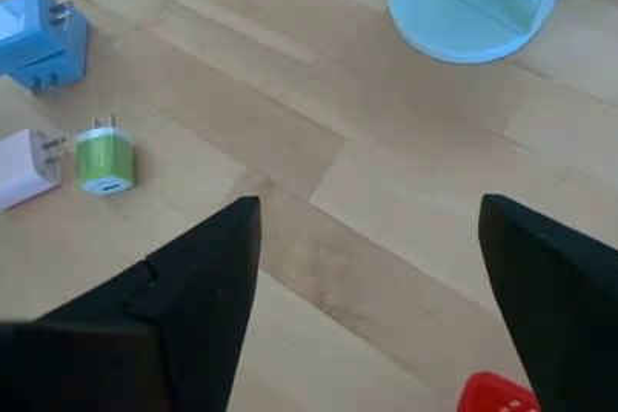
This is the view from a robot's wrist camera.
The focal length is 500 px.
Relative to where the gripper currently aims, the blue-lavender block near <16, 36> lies 8.7 inches to the left and 0.0 inches up.
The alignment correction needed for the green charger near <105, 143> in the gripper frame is 6.0 inches to the left and 2.4 inches down.
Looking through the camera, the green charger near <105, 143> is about 12.3 inches away.
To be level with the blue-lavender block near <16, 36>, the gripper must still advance 9.2 inches.
